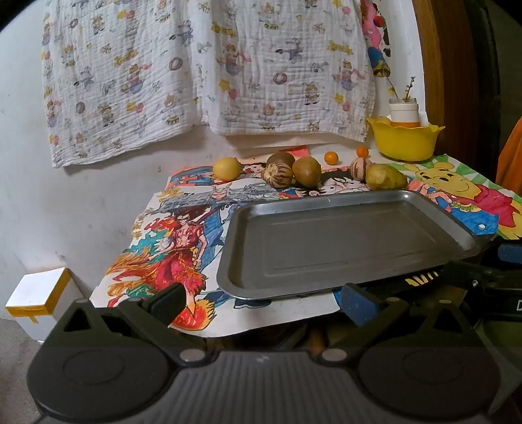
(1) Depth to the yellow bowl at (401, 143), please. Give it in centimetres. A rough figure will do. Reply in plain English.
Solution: The z-distance from the camera to the yellow bowl at (401, 143) is 51 centimetres.
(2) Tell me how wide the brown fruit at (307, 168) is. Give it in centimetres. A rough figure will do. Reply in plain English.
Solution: The real-world width of the brown fruit at (307, 168) is close to 5 centimetres.
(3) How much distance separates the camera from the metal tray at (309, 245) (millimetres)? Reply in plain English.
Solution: In camera coordinates, the metal tray at (309, 245) has a depth of 292 millimetres.
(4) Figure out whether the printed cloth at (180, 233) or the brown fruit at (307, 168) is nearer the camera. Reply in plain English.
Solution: Looking at the brown fruit at (307, 168) and the printed cloth at (180, 233), the camera sits closer to the printed cloth.
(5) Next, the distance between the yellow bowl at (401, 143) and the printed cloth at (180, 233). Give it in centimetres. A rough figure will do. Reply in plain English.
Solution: The yellow bowl at (401, 143) and the printed cloth at (180, 233) are 54 centimetres apart.
